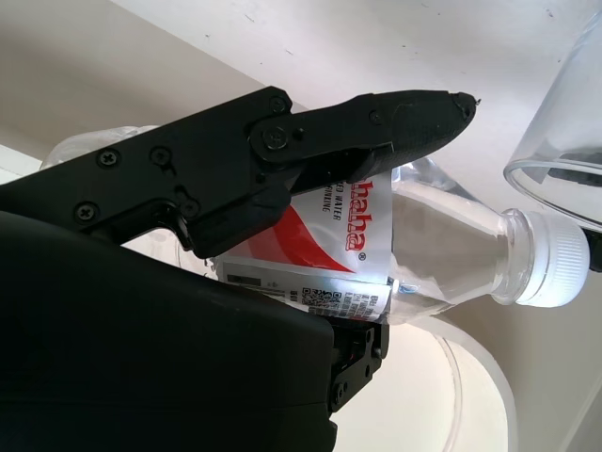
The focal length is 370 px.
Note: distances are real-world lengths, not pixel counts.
Prompt: Point 192,358 and point 144,163: distance?
Response: 1.4 inches

Prompt: Say the depth of point 192,358.
Response: 2.4 inches

Prompt: Can you tell if point 144,163 is more than 5 inches away from the camera? True or false?
Response: false

